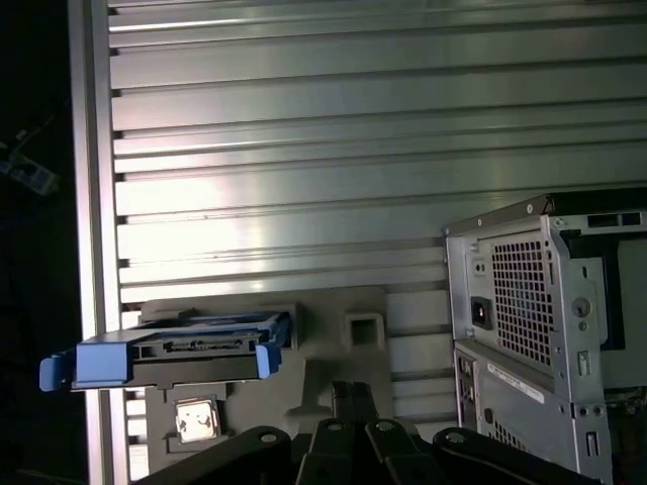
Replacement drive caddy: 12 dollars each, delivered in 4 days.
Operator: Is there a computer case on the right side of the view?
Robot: Yes, an opened metal computer case is on the right.
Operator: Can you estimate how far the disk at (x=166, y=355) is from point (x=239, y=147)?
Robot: Around 22.0 cm.
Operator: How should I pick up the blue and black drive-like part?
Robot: Hold it gently by its blue plastic frame and avoid touching any exposed electronics.
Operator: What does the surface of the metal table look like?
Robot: It is shiny silver metal with long parallel grooves running across it.
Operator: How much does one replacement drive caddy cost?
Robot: 12 dollars
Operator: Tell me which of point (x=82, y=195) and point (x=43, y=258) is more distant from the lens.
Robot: Point (x=43, y=258).
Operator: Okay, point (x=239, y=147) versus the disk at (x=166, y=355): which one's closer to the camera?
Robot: The disk at (x=166, y=355).
